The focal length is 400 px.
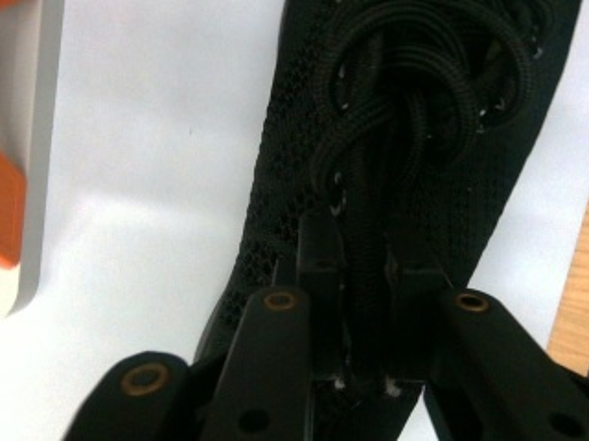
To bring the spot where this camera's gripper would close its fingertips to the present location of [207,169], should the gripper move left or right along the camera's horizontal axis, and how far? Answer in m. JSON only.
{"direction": "left", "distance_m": 0.051}

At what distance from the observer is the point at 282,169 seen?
126 millimetres

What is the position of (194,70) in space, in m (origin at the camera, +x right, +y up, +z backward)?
(-0.041, 0.062, -0.166)

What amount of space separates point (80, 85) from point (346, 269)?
0.144 m

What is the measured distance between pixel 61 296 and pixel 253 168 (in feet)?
0.340

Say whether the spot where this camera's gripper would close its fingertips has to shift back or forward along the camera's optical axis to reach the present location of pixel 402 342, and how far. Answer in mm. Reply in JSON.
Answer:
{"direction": "back", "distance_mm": 33}

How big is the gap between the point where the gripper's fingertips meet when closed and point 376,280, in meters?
0.024

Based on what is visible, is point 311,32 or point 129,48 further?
point 129,48

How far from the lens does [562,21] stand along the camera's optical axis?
0.110 metres

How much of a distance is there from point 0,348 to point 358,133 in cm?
19.2

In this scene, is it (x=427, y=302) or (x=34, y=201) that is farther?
(x=34, y=201)

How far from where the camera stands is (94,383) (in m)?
0.187

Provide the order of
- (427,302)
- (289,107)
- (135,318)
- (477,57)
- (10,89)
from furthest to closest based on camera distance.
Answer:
(135,318) > (10,89) > (289,107) > (477,57) > (427,302)

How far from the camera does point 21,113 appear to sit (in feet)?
0.524

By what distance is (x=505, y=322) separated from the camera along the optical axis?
2.58 inches

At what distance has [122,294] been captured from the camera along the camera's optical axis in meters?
0.181

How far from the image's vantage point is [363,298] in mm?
89

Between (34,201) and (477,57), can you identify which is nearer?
(477,57)

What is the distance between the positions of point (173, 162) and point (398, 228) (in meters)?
0.111

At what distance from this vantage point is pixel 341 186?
0.101m

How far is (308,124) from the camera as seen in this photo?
0.376 feet

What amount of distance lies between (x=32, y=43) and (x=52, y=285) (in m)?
0.100

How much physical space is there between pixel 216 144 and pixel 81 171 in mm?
59

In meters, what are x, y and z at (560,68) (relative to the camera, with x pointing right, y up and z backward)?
(0.080, 0.046, -0.116)

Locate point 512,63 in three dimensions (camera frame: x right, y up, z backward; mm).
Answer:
(57, 41, -102)

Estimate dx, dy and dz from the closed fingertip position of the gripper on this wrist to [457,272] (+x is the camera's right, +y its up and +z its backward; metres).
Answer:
(0.036, -0.010, -0.008)

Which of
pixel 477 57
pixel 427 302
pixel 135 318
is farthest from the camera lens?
pixel 135 318
